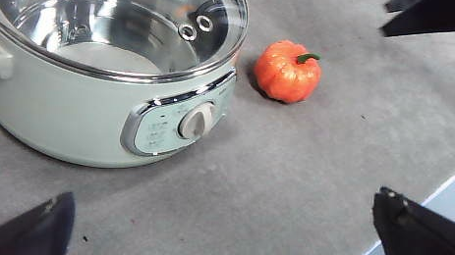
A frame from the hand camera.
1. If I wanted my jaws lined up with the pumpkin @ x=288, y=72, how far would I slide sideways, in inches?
right: 3 in
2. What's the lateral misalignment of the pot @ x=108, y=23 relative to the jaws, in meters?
left: 0.13 m
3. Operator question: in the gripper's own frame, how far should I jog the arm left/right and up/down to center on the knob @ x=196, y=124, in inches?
left: 1 in; down: 3 in
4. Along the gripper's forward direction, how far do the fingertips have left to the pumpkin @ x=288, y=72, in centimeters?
approximately 41 cm
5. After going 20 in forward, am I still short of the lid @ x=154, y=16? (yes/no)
no
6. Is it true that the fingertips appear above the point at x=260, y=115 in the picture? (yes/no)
no
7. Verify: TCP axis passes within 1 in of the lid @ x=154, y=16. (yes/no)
no
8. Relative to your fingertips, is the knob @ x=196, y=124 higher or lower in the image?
higher
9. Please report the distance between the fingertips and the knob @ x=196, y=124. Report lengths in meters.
approximately 0.26 m
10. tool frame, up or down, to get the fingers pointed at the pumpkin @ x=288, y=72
down
